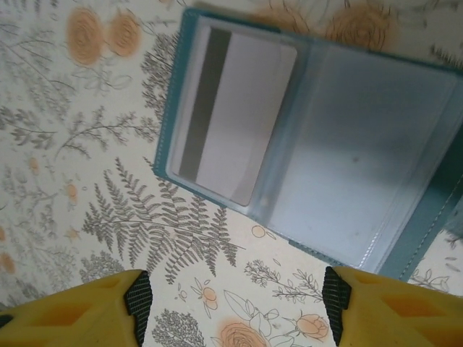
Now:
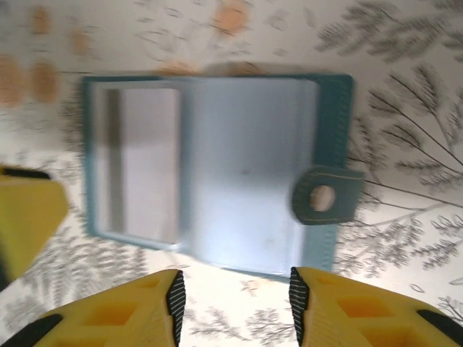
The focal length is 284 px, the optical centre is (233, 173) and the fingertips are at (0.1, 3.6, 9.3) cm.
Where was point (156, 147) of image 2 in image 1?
[251, 104]
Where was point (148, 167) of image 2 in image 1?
[238, 125]
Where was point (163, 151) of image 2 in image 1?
[258, 111]
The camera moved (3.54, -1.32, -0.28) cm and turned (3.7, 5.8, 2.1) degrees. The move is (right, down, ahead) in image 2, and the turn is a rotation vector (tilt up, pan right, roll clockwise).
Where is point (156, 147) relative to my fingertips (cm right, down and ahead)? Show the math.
In image 1: (251, 104)
Lens distortion: small
With the camera's turn undone = (251, 104) rotated by (-3.7, -5.8, -2.1) degrees = (220, 123)
Disparity in x = 220 - 156 = 64 px
Pixels from centre = 220 - 233 = -13 px
Depth = (focal length * move right - pixels from centre * move ahead) / disparity = (284 * 3.54 - (-13) * (-0.28)) / 64 = (1005.36 - 3.64) / 64 = 1001.72 / 64 = 15.7 cm
Right of the camera = (x - centre x) * depth / focal length = (156 - 233) * 15.7 / 284 = -4.3 cm
Down from the camera = (y - centre y) * depth / focal length = (147 - 173) * 15.7 / 284 = -1.4 cm
From the fingertips = (right, down, depth) - fingertips = (-4.3, -1.4, 15.7) - (0.1, 3.6, 9.3) = (-4.4, -5.0, 6.4) cm
Between the fingers? no
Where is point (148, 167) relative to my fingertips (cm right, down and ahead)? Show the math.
In image 1: (238, 125)
Lens distortion: small
With the camera's turn undone = (238, 125) rotated by (-3.7, -5.8, -2.1) degrees = (208, 144)
Disparity in x = 208 - 148 = 60 px
Pixels from centre = 208 - 233 = -25 px
Depth = (focal length * move right - pixels from centre * move ahead) / disparity = (284 * 3.54 - (-25) * (-0.28)) / 60 = (1005.36 - 7) / 60 = 998.36 / 60 = 16.6 cm
Right of the camera = (x - centre x) * depth / focal length = (148 - 233) * 16.6 / 284 = -5.0 cm
Down from the camera = (y - centre y) * depth / focal length = (167 - 173) * 16.6 / 284 = -0.4 cm
From the fingertips = (right, down, depth) - fingertips = (-5.0, -0.4, 16.6) - (0.1, 3.6, 9.3) = (-5.1, -4.0, 7.3) cm
Between the fingers? no
